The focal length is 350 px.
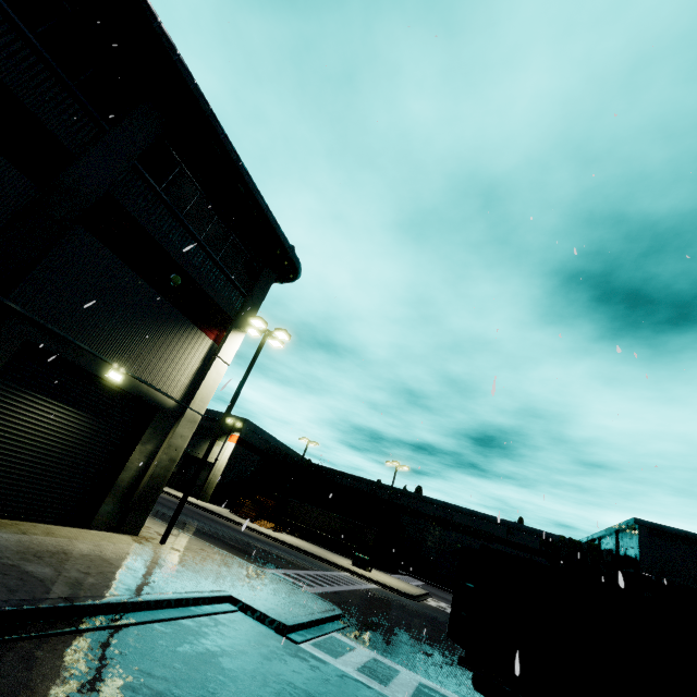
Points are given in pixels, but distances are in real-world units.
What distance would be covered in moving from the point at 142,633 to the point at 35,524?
599 cm

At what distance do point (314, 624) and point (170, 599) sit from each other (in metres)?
4.87

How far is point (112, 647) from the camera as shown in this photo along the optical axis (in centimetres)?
599

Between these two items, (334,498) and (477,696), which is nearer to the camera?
(477,696)

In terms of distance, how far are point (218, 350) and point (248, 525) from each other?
2471cm

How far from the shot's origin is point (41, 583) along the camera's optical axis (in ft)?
22.0

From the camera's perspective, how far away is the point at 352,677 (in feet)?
27.4

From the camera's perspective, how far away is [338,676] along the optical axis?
8125mm

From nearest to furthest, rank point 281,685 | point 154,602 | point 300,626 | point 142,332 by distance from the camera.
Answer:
point 281,685 → point 154,602 → point 300,626 → point 142,332

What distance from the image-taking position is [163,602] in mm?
8055

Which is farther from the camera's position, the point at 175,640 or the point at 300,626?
the point at 300,626

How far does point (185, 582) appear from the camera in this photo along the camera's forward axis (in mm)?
9891

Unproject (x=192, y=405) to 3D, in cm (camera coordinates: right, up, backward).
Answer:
(-659, -241, -1470)

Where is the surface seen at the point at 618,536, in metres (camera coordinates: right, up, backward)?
(41.06, -28.62, -53.09)

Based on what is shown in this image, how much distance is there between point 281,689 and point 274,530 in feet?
106

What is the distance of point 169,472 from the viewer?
14055 mm

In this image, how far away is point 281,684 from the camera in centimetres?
684

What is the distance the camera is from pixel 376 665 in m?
9.73

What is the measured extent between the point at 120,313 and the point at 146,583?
818cm

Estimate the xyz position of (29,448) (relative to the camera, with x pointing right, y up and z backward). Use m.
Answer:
(-9.38, -2.93, -10.26)

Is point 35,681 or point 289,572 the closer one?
point 35,681

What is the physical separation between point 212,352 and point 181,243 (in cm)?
476

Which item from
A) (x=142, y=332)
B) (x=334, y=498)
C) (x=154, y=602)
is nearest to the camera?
(x=154, y=602)
